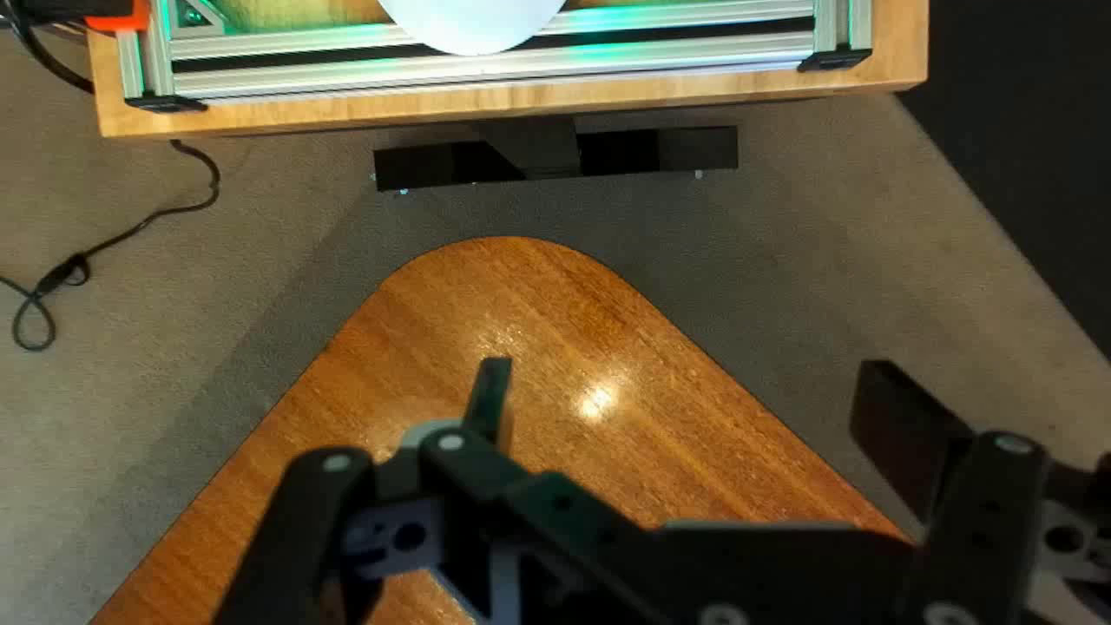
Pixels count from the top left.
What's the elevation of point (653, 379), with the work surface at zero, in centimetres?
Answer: 0 cm
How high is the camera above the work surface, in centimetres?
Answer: 48 cm
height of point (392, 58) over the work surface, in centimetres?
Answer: 2 cm
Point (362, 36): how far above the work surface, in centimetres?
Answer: 2 cm
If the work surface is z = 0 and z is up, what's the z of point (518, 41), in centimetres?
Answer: 4 cm
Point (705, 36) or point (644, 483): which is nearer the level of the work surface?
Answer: point (644, 483)
